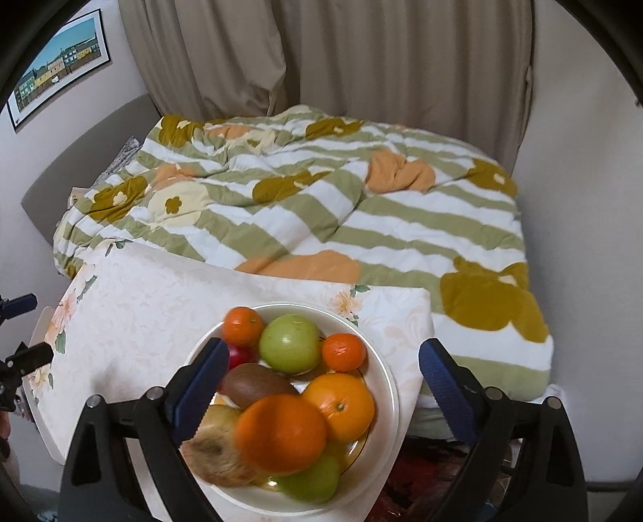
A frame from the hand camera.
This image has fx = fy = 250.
I want to know how far the point at column 401, row 355 is from the point at column 442, row 109. (in cm)
Answer: 116.5 cm.
Tell me: the point at column 442, row 109 or the point at column 289, row 257, which is nearer the camera?
Answer: The point at column 289, row 257.
Is it the point at column 266, row 250 or the point at column 401, row 355 that's closer to the camera?
Answer: The point at column 401, row 355.
Where along the depth axis is the point at column 391, row 333, counting from the camera in cm?
Answer: 23.0 cm.
Estimate how far from the lens the point at column 292, row 64 is. (in cm)
Answer: 84.7 cm.
i need the depth for the point at column 281, row 330
(in cm)
Answer: 19.6 cm.
What's the straight distance from the point at column 281, row 330 over to the point at column 292, row 64 in cm?
Answer: 123.5 cm.
